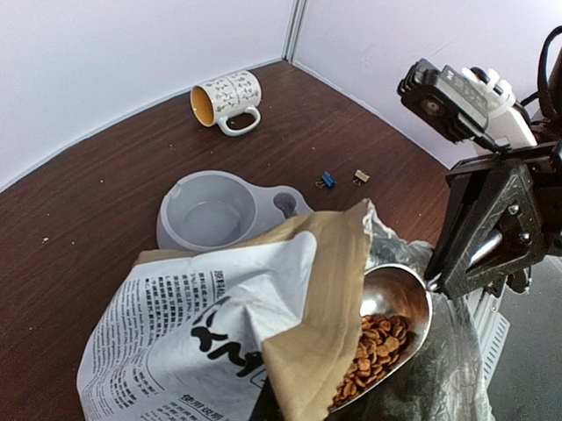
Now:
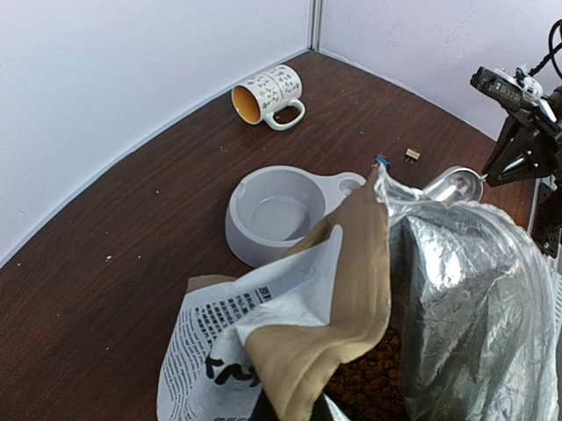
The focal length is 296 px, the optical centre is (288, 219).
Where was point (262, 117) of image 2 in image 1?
[216, 121]
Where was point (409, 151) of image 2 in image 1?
[358, 172]
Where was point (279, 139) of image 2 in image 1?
[229, 145]
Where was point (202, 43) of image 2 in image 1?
[172, 39]
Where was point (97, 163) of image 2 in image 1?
[52, 144]
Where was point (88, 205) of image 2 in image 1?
[36, 185]
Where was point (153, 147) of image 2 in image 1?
[107, 136]
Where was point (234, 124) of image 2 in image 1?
[189, 124]
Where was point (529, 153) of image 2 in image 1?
moved
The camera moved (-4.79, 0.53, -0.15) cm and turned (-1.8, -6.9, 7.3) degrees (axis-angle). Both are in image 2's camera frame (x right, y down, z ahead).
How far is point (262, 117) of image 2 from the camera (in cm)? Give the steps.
Match in image 1: (216, 121)
Lens distortion: too large to triangulate
Estimated depth ≈ 53.0 cm
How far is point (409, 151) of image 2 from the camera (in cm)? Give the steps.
Match in image 1: (358, 172)
Lens distortion: too large to triangulate
Estimated depth ≈ 52.9 cm
